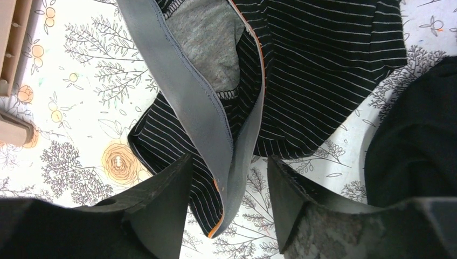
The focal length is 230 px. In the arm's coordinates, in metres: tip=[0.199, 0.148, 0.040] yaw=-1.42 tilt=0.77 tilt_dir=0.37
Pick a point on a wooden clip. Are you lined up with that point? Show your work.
Wooden clip: pixel (16, 129)
Going straight down, the gripper lands at: (232, 156)
Offset right in the picture: about -0.214 m
Offset up in the picture: about 0.010 m
Picture right, in the arm's axes = (cos(yaw), sin(yaw)) = (cos(-1.42), sin(-1.42)) = (0.150, -0.989)
Picture up, in the arm's axes = (-sin(yaw), cos(yaw)) = (0.989, 0.150)
Move = offset right * picture right + offset up * picture up = -0.214 * (0.150, -0.989) + 0.010 * (0.989, 0.150) = (-0.022, 0.213) m
Goal = tip + move = (0.199, 0.148) + (-0.022, 0.213) = (0.177, 0.361) m
Length of the move = sqrt((-0.022)^2 + 0.213^2) = 0.214 m
Lined up (within 0.02 m)? 0.214 >= 0.02, so no
